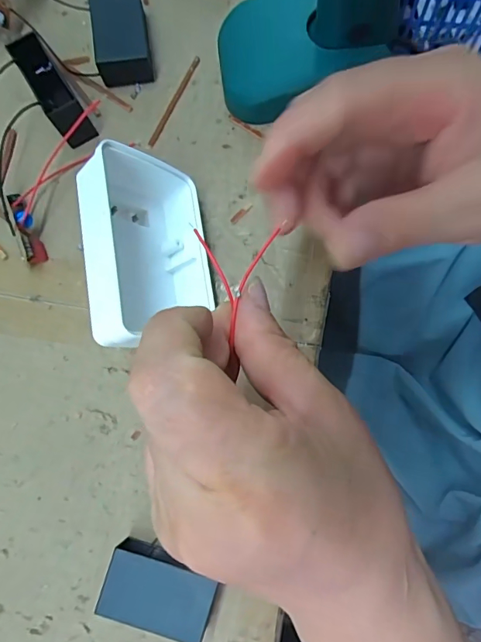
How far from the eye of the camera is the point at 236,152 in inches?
9.79

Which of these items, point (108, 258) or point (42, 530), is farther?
point (42, 530)

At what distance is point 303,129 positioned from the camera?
0.14 meters

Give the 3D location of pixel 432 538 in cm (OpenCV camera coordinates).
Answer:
(16.0, 18.2, 33.9)

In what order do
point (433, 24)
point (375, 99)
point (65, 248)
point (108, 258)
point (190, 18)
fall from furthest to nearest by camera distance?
1. point (433, 24)
2. point (190, 18)
3. point (65, 248)
4. point (108, 258)
5. point (375, 99)

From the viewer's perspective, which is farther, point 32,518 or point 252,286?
point 32,518

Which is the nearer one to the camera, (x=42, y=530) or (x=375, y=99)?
(x=375, y=99)

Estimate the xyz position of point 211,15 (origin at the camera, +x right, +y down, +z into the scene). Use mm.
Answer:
(-17, -183, 269)

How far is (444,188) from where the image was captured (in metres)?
0.15

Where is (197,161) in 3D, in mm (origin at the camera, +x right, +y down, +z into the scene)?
(-23, -89, 248)

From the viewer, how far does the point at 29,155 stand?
255 mm

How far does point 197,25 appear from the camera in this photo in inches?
10.59

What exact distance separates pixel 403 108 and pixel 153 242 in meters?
0.14

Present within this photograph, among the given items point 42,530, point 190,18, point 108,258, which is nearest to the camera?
point 108,258

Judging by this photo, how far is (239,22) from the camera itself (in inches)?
9.75

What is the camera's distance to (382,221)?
147mm

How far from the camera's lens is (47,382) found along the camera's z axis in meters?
0.23

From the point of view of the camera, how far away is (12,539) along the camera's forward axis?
209mm

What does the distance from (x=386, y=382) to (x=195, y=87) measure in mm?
308

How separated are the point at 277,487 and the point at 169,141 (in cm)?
21.5

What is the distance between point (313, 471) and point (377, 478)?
0.03m

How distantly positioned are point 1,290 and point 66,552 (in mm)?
137

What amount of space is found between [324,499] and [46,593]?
171 mm
